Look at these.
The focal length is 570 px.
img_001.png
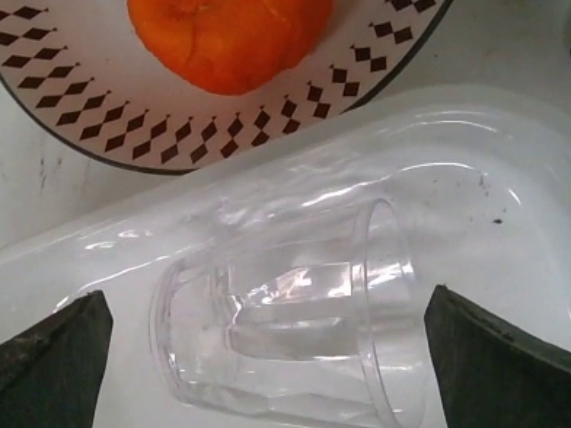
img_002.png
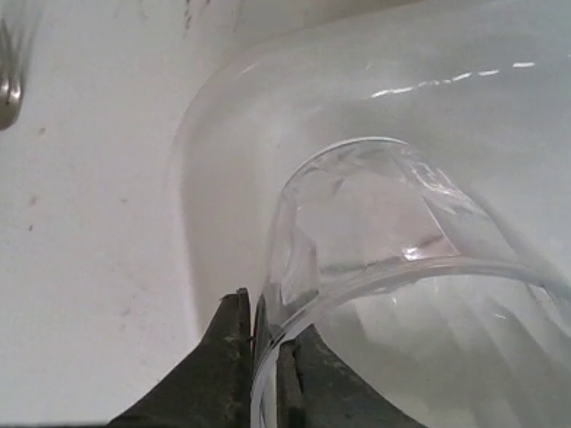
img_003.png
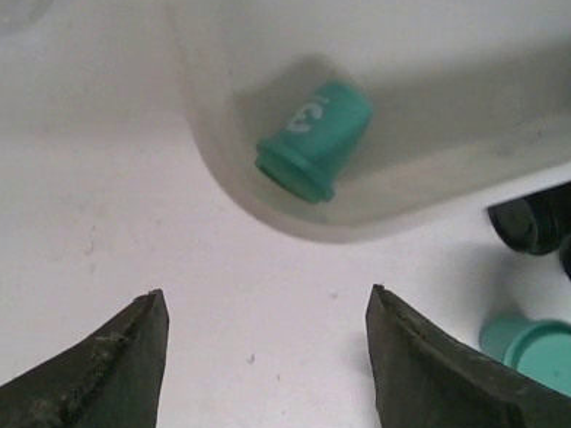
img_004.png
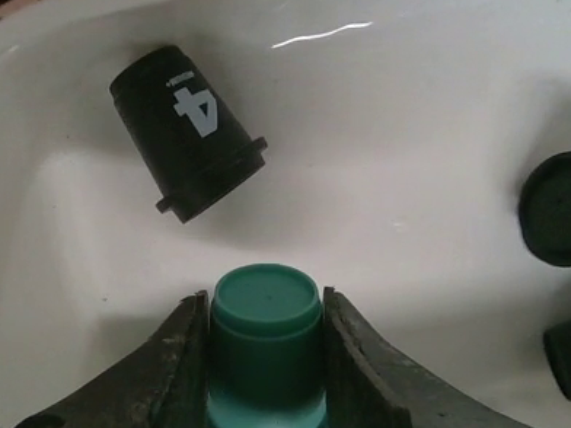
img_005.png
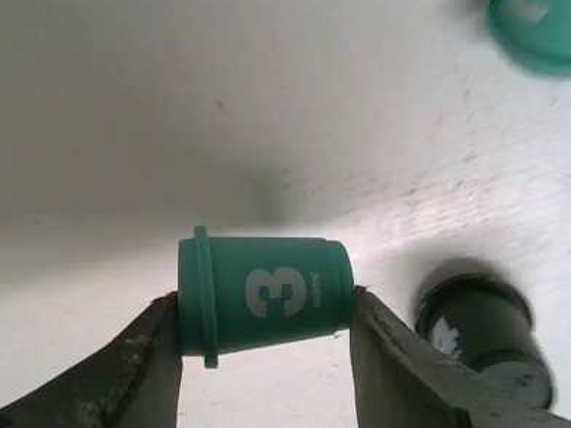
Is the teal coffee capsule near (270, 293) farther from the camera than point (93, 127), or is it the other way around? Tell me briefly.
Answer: point (93, 127)
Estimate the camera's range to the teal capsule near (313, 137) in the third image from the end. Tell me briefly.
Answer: 21.7 cm, roughly.
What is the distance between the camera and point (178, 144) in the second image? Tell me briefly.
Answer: Roughly 25.3 cm from the viewpoint.
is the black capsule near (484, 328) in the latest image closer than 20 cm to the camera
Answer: Yes
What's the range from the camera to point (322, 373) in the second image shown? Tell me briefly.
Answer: Estimated at 9.2 cm.
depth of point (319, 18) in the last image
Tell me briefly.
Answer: About 16.3 cm from the camera.
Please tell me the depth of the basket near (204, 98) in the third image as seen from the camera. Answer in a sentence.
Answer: That's 23.8 cm.
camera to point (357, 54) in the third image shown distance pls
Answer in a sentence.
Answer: I'd estimate 24.3 cm.
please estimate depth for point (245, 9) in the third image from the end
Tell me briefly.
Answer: About 23.8 cm.
